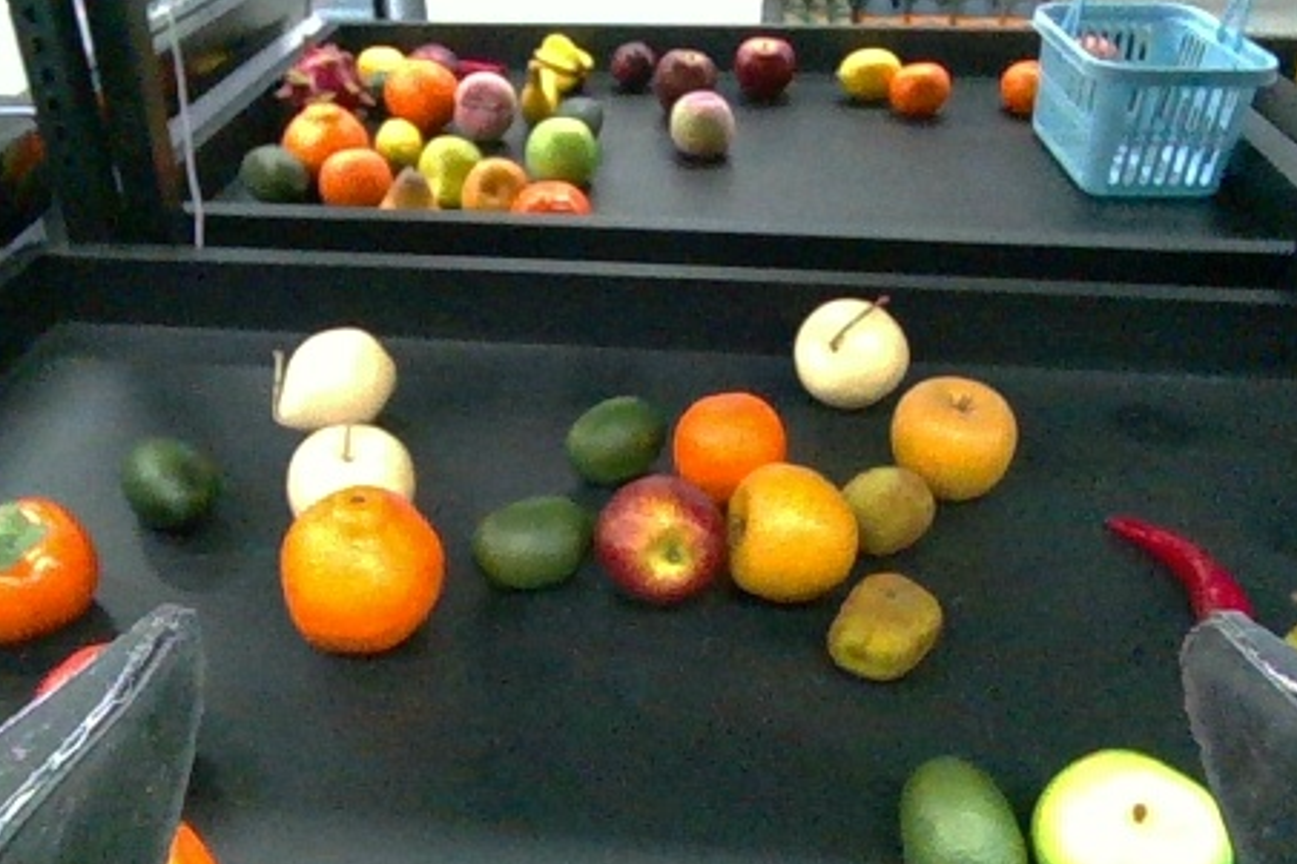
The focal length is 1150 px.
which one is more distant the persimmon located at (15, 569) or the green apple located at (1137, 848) Farther: the persimmon
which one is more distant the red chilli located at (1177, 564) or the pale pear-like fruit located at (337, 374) Farther: the pale pear-like fruit
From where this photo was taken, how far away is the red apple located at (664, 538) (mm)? Somewhere near 704 mm.
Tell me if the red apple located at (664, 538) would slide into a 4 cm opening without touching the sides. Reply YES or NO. NO.
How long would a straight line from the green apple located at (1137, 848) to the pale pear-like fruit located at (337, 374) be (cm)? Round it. It comes to 60 cm.
